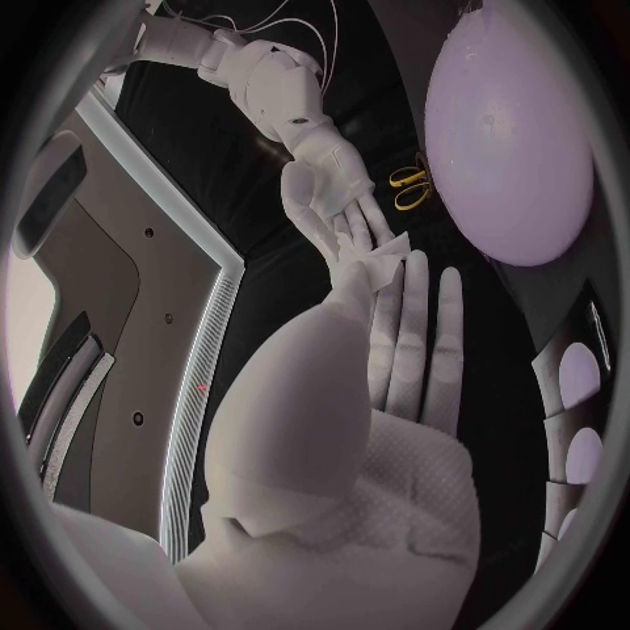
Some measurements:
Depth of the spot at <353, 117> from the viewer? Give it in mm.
roughly 797 mm
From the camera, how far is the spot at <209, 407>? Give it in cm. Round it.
roughly 114 cm
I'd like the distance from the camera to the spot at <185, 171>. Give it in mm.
roughly 1058 mm
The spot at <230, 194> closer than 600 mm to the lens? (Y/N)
N
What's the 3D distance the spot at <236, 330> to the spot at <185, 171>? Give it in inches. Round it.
roughly 47 in
